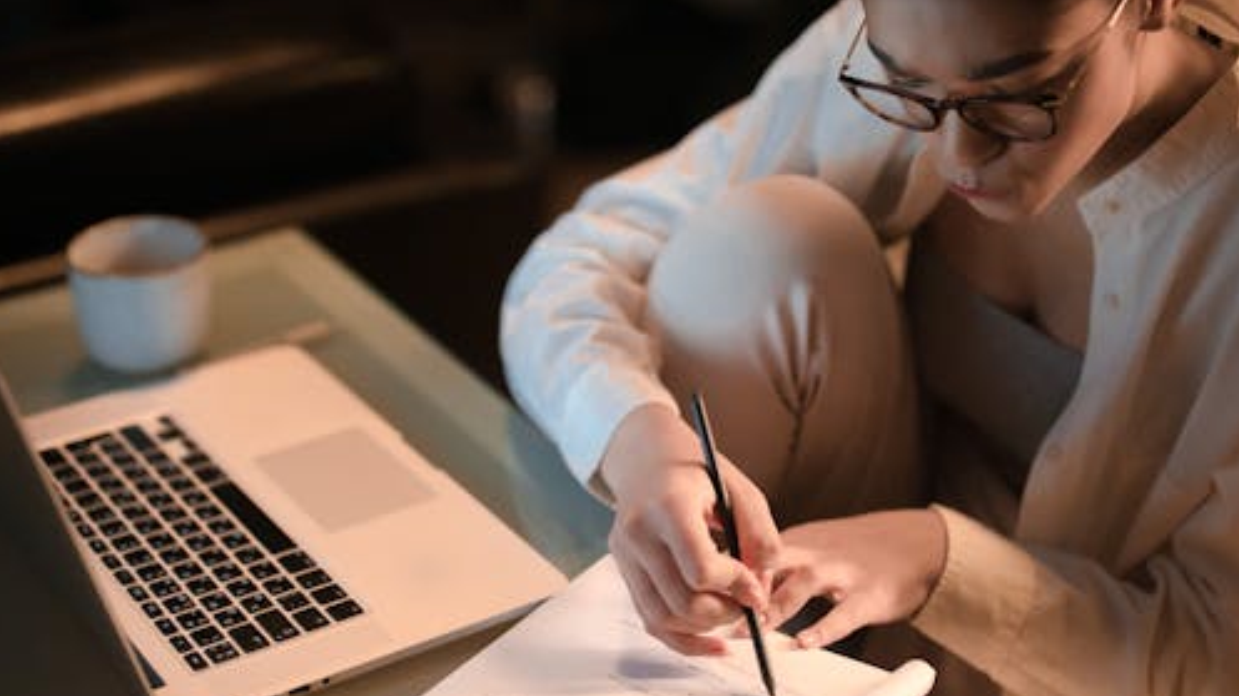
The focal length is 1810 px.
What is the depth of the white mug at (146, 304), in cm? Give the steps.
Endpoints: (137, 215), (137, 375)
True span ≈ 11.8 cm
Apparent span = 375 − 215 = 160 px
Depth = focal length × true span ÷ apparent span = 1810 × 11.8 ÷ 160 = 133.5 cm
